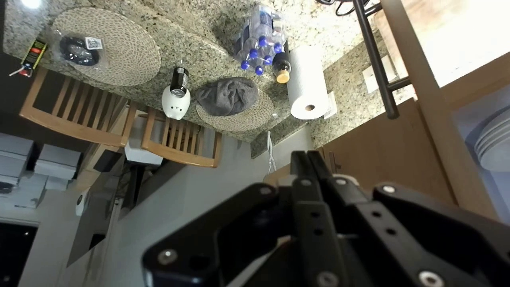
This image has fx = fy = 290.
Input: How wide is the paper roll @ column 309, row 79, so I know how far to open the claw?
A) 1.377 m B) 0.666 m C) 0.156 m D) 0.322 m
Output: C
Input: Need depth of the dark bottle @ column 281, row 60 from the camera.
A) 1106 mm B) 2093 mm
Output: A
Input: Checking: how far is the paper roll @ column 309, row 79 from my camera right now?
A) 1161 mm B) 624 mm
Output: A
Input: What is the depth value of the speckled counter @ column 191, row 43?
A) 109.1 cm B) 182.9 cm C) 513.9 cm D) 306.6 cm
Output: A
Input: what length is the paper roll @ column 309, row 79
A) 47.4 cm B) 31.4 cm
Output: B
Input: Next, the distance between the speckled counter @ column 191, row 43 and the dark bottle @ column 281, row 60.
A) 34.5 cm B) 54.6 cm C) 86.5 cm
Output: A
